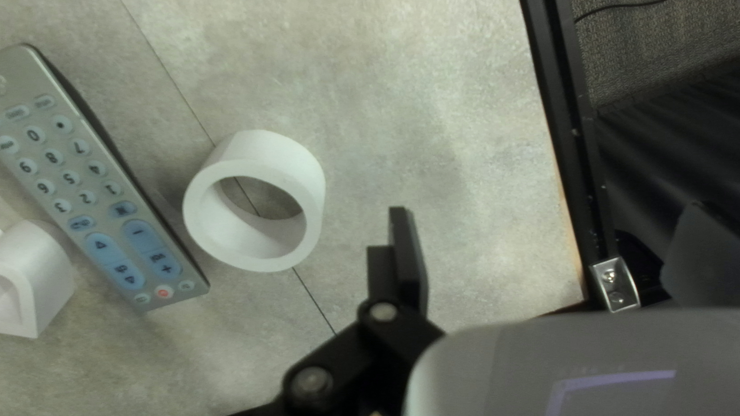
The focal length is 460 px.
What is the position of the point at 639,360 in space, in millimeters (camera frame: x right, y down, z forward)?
(45, 25, 77)

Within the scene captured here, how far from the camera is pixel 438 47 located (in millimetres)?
228

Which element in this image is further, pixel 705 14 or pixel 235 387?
pixel 705 14

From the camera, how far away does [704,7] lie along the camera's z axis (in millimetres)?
1064

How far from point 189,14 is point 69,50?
6.1 centimetres

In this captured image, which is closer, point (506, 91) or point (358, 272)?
point (506, 91)

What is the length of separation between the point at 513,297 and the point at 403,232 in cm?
19.8

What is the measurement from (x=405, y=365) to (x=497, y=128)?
0.18 m

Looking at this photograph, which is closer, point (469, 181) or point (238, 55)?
point (238, 55)

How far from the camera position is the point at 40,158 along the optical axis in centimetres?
22.1

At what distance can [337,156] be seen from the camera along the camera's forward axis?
25.4 cm

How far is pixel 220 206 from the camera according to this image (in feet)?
0.81

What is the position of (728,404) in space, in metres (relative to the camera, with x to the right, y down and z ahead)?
(0.054, 0.029, 0.069)

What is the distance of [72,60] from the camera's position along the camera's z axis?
22.6 cm

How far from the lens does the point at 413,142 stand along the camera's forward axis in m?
0.25

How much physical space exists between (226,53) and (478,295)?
206 mm

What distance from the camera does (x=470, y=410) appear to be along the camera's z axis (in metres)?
0.07

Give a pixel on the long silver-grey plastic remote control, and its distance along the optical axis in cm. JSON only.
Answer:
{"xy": [74, 193], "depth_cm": 23.2}
